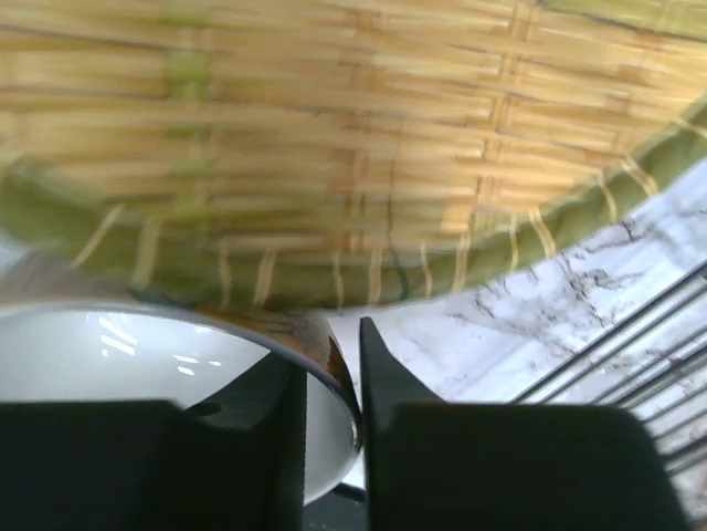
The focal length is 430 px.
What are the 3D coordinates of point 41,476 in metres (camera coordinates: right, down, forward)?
(-0.023, 0.015, 0.031)

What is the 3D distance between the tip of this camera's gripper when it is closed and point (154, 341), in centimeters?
6.8

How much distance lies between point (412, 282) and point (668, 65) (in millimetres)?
64

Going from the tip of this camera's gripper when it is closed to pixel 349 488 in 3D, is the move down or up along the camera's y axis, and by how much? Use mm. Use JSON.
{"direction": "down", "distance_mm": 132}

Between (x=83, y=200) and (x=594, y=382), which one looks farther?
(x=594, y=382)

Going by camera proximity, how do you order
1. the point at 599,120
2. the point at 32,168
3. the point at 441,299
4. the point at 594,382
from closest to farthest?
1. the point at 32,168
2. the point at 599,120
3. the point at 441,299
4. the point at 594,382

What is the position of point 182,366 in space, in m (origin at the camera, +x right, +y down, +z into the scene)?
(-0.066, 0.036, 0.162)

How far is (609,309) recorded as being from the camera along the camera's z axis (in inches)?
8.28

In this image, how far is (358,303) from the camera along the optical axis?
9.4 cm

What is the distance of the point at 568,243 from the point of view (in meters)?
0.10

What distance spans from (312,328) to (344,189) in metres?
0.03

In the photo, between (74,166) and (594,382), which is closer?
(74,166)

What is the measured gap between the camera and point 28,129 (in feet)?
0.21

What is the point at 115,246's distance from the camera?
72 millimetres

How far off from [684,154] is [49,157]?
11.8cm

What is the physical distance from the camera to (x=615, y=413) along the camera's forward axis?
0.03 metres

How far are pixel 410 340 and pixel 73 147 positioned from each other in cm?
16.0

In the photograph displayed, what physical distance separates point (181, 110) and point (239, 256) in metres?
0.03

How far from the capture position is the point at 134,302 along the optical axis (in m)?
0.07

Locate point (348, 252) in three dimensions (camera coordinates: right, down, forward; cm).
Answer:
(-0.2, -0.4, 9.1)

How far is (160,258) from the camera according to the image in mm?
75

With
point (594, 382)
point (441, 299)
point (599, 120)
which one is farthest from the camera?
point (594, 382)

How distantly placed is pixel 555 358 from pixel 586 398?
5.9 centimetres

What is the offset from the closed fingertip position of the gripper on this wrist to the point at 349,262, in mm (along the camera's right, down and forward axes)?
(5, -20, -57)

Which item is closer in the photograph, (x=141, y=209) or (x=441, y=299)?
(x=141, y=209)

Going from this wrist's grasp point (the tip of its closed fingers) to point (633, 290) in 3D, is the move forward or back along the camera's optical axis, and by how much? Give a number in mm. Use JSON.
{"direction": "forward", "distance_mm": 54}

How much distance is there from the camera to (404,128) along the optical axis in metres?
0.08
